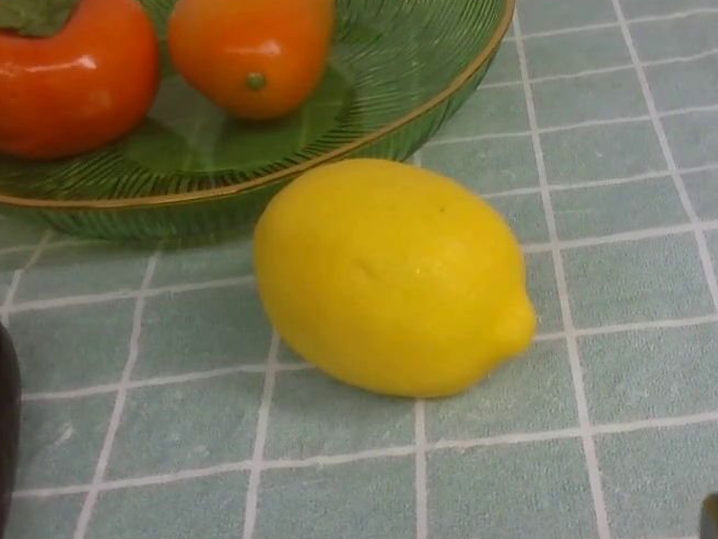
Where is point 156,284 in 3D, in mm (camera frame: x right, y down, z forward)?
(-73, 6, 371)

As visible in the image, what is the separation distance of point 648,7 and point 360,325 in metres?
0.270

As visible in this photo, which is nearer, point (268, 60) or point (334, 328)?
point (334, 328)

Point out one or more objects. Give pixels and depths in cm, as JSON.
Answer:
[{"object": "lemon", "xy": [393, 276], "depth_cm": 26.2}]

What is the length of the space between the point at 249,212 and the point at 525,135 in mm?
118

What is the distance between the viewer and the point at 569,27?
45.9cm

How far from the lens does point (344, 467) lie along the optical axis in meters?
0.287

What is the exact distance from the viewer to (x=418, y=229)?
26.5 cm

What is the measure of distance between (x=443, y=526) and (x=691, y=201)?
0.157 m

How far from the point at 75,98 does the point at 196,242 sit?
0.265 ft

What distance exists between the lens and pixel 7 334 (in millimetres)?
331

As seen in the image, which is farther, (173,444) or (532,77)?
(532,77)

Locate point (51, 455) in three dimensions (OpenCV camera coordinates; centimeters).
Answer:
(-9.4, 5.8, 31.5)

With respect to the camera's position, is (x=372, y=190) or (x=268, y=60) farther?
(x=268, y=60)

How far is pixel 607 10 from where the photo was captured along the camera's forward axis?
463 millimetres

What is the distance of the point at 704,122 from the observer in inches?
15.02

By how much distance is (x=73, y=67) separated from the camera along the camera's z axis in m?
0.408

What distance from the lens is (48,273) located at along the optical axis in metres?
0.389
